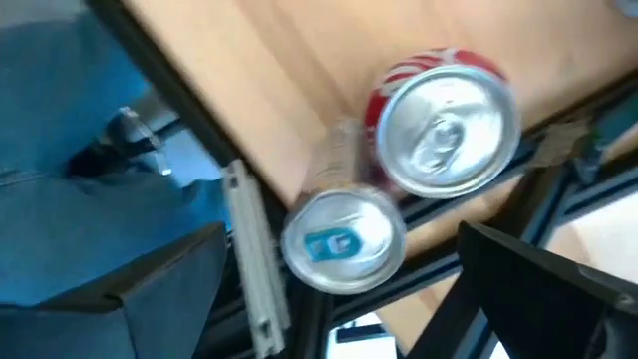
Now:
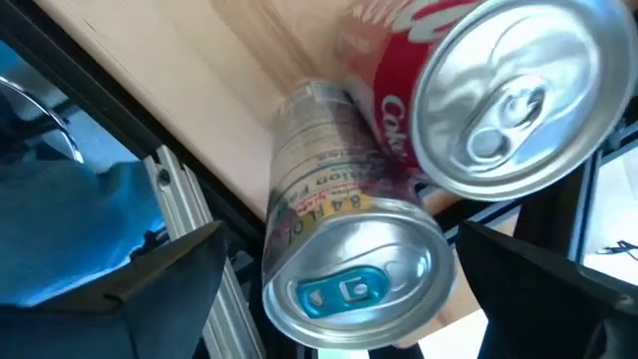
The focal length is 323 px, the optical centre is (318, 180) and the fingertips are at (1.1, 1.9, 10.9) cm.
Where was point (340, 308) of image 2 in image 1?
[331, 256]
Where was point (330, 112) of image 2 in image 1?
[350, 139]
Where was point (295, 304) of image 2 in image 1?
[303, 249]
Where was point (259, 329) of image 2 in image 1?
[287, 292]
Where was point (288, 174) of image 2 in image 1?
[312, 175]
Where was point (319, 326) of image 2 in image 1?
[317, 270]
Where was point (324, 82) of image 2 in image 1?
[355, 120]
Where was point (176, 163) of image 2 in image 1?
[245, 172]
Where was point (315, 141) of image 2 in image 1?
[332, 154]
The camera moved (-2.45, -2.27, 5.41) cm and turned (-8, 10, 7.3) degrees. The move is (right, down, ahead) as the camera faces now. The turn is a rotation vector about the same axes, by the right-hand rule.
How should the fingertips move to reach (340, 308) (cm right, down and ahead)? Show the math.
Match in image 1: (331, 256)
Lens distortion: small
With the camera's turn undone = (331, 256) rotated by (8, -10, -7.3) degrees = (281, 211)
Parallax in y = 211 - 308 = -97 px
Pixels from centre = 211 - 180 = 31 px
Depth = (focal length * move down - pixels from centre * move ahead) / parallax = (323 * (-2.27) - 31 * 5.41) / (-97) = (-733.21 - 167.71) / (-97) = -900.92 / (-97) = 9.3 cm
Right of the camera = (x - centre x) * depth / focal length = (340 - 318) * 9.3 / 323 = 0.6 cm
Down from the camera = (y - centre y) * depth / focal length = (308 - 180) * 9.3 / 323 = 3.7 cm
From the fingertips = (right, down, depth) - fingertips = (0.6, 3.7, 9.3) - (1.1, 1.9, 10.9) = (-0.5, 1.8, -1.6) cm
Between the fingers? maybe
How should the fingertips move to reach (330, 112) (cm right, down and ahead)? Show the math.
Match in image 1: (350, 139)
Lens distortion: small
With the camera's turn undone = (350, 139) rotated by (8, -10, -7.3) degrees = (285, 92)
Parallax in x = 285 - 330 = -45 px
Pixels from centre = 285 - 318 = -33 px
Depth = (focal length * move right - pixels from centre * move ahead) / parallax = (323 * (-2.45) - (-33) * 5.41) / (-45) = (-791.35 - (-178.53)) / (-45) = -612.82 / (-45) = 13.6 cm
Right of the camera = (x - centre x) * depth / focal length = (330 - 318) * 13.6 / 323 = 0.5 cm
Down from the camera = (y - centre y) * depth / focal length = (112 - 180) * 13.6 / 323 = -2.9 cm
From the fingertips = (right, down, depth) - fingertips = (0.5, -2.9, 13.6) - (1.1, 1.9, 10.9) = (-0.6, -4.8, 2.7) cm
Between the fingers? no
